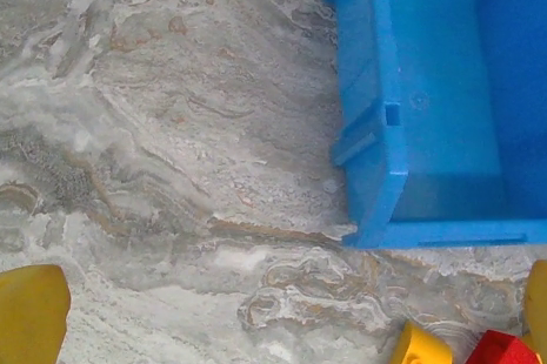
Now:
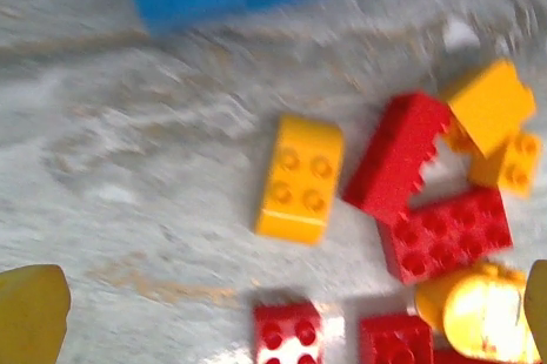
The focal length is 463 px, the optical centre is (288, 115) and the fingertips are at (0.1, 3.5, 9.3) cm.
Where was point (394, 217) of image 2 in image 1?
out of view
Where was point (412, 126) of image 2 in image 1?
out of view
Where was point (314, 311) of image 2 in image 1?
out of view
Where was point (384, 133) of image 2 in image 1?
[481, 360]
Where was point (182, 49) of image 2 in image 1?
[350, 256]
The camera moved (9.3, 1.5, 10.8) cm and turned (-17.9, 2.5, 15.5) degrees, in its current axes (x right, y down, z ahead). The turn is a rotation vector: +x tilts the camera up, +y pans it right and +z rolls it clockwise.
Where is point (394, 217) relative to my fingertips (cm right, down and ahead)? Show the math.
Match in image 1: out of view, so can't triangulate
Depth by eye ~ 21.7 cm
Right of the camera = (x - centre x) * depth / focal length = (394 - 288) * 21.7 / 463 = 5.0 cm
Down from the camera = (y - centre y) * depth / focal length = (217 - 115) * 21.7 / 463 = 4.8 cm
Offset = (right, down, depth) - fingertips = (5.0, 4.8, 21.7) - (0.1, 3.5, 9.3) = (4.9, 1.3, 12.4) cm
Would closing now pinch that exact spot? no
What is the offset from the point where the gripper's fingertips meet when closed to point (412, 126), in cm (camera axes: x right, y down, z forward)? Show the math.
Match in image 1: out of view, so can't triangulate
Depth by eye ~ 21.9 cm
Right of the camera = (x - centre x) * depth / focal length = (412 - 288) * 21.9 / 463 = 5.9 cm
Down from the camera = (y - centre y) * depth / focal length = (126 - 115) * 21.9 / 463 = 0.5 cm
Offset = (right, down, depth) - fingertips = (5.9, 0.5, 21.9) - (0.1, 3.5, 9.3) = (5.8, -3.0, 12.6) cm
Would closing now pinch that exact spot? no
